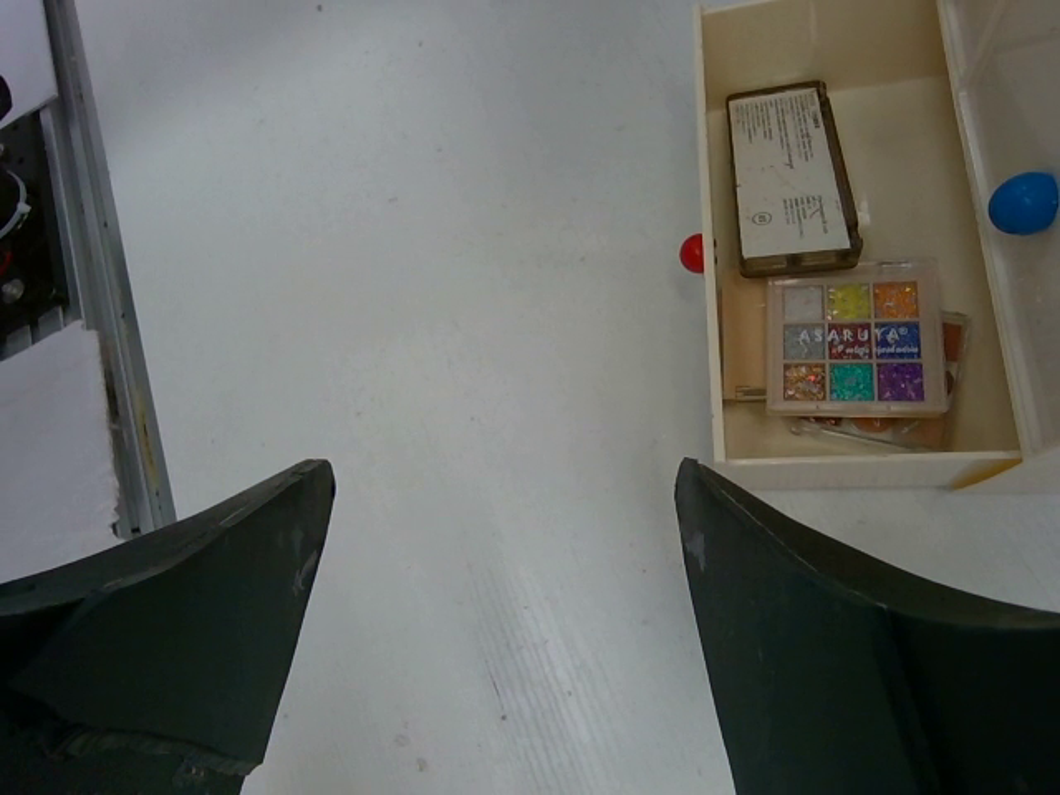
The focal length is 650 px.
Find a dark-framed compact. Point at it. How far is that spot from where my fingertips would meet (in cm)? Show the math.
Where the fingertips would meet: at (503, 479), depth ≈ 14.9 cm
Dark-framed compact: at (790, 178), depth ≈ 31.5 cm
Ahead = object depth - fingertip depth = 31.5 - 14.9 = 16.6 cm
Right of the fingertips ≈ 13.4 cm
Down from the fingertips ≈ -12.9 cm
Total distance = √(ahead² + right² + down²) = √(16.6² + 13.4² + (-12.9)²) = 24.9 cm
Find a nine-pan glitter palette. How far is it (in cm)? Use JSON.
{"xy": [858, 340], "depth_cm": 28.5}
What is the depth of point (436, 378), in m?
0.376
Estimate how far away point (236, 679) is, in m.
0.103
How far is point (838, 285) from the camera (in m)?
0.294
